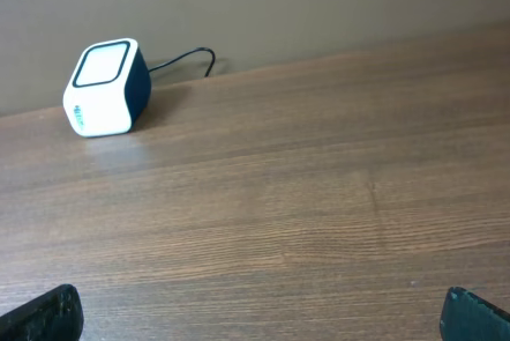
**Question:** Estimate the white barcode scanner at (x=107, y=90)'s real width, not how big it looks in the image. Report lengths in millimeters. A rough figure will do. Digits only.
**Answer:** 114

